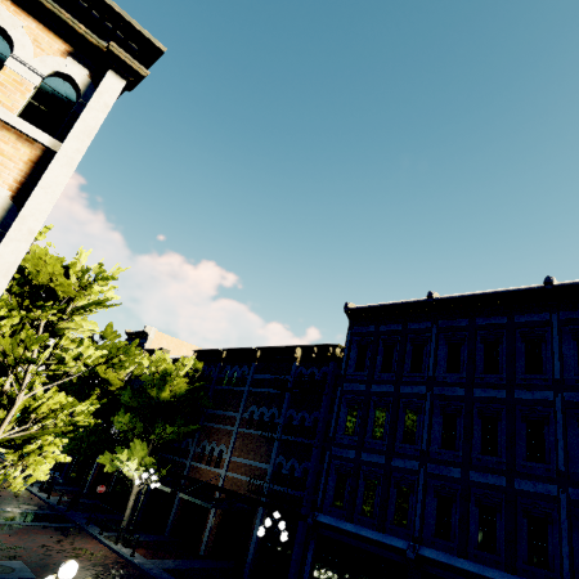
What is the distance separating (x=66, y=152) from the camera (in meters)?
6.59

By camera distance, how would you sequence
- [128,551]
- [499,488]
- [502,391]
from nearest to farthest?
[499,488]
[502,391]
[128,551]

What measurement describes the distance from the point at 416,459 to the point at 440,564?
3457 mm

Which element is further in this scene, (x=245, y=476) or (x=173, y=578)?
(x=245, y=476)

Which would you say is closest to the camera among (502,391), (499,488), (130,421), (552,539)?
(552,539)

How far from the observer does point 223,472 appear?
26039mm

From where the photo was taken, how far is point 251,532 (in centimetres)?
2275

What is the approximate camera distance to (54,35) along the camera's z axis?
268 inches

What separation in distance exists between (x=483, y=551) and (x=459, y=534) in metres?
0.84

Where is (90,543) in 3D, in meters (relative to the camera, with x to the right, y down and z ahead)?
(-9.98, 12.93, 23.10)

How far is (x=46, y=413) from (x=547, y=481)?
1711cm

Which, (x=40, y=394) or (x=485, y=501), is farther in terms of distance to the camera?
(x=40, y=394)

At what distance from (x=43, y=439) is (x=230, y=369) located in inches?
642

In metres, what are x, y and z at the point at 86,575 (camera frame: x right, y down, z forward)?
(-8.08, 11.58, 18.44)

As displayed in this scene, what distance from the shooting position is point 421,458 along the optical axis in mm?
16431

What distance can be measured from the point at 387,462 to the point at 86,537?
17.4 meters

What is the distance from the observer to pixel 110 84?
715 centimetres

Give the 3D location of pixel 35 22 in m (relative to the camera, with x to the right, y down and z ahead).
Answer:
(-3.91, -4.18, 6.63)

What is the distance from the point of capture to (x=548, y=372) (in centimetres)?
1438

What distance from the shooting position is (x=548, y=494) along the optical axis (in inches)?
507

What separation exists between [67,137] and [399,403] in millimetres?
16174

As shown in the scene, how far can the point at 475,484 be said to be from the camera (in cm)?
1461

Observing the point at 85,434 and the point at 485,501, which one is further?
the point at 85,434
